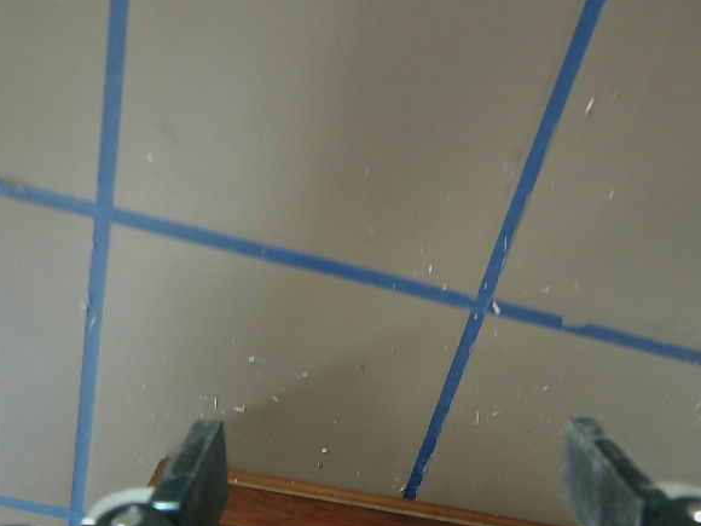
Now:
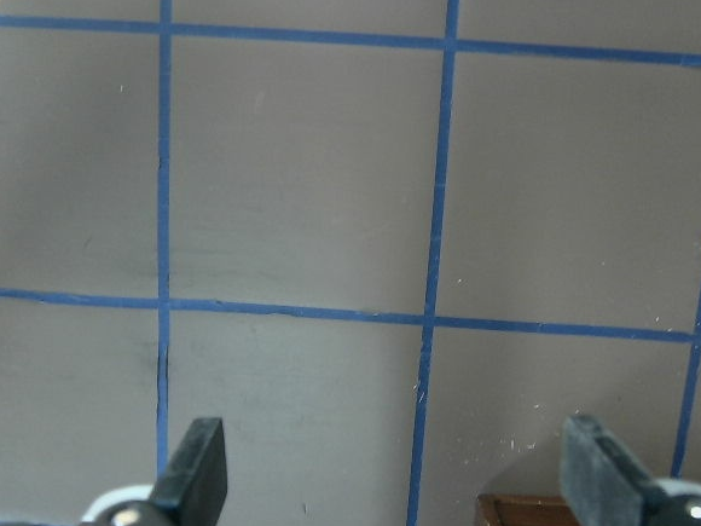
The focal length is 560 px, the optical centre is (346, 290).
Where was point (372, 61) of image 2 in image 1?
out of view
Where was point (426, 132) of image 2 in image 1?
out of view
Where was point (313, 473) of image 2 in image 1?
out of view
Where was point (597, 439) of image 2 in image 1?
on the gripper
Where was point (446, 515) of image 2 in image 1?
hidden
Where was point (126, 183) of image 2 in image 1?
out of view
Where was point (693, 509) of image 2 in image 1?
on the gripper
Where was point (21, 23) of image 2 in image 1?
out of view
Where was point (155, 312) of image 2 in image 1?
out of view
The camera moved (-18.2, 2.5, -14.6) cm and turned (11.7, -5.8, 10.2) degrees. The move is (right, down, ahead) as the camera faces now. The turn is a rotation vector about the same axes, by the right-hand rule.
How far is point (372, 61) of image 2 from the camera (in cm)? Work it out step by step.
In image 1: out of view, so can't triangulate
Depth ≈ 47.5 cm
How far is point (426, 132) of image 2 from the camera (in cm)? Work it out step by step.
In image 1: out of view, so can't triangulate
Depth ≈ 48.2 cm
